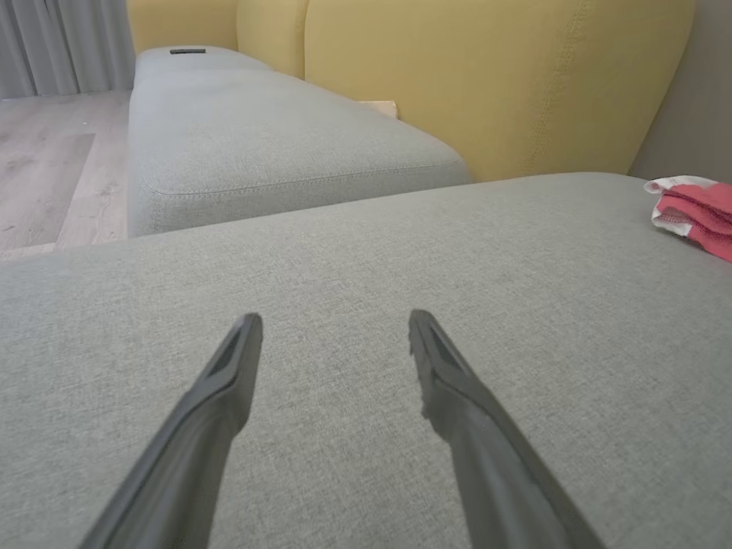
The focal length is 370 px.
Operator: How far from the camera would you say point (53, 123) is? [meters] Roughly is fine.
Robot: 2.01 meters.
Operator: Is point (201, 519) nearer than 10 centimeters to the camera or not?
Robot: Yes.
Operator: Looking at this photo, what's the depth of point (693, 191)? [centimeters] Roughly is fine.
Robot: 34 centimeters.
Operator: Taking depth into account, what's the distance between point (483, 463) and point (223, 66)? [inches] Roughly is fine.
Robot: 62 inches.
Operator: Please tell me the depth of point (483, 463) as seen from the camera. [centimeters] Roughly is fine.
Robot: 6 centimeters.
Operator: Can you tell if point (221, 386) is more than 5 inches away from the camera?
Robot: No.
